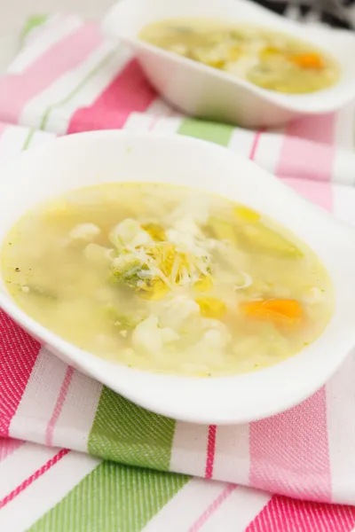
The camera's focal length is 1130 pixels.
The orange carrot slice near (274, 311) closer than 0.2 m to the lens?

no

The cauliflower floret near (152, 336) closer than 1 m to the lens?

yes

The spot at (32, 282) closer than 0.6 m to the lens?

yes

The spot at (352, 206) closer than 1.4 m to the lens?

yes

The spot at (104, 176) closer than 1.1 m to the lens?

yes

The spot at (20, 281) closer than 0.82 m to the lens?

yes

